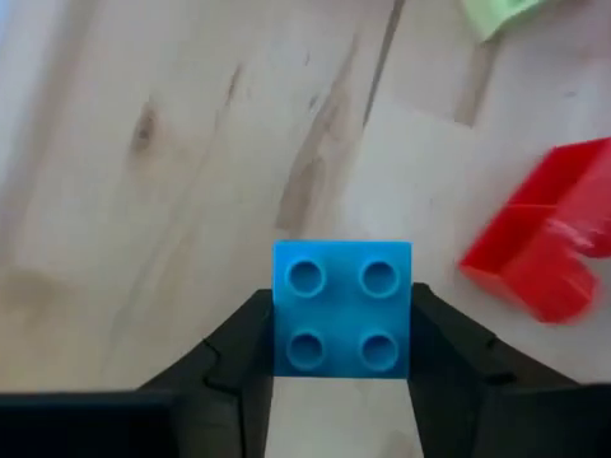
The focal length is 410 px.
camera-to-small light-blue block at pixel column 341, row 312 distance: 0.090 m
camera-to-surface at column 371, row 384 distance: 0.167 m
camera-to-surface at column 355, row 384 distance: 0.166 m
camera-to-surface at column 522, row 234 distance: 0.146 m
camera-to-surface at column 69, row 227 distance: 0.162 m
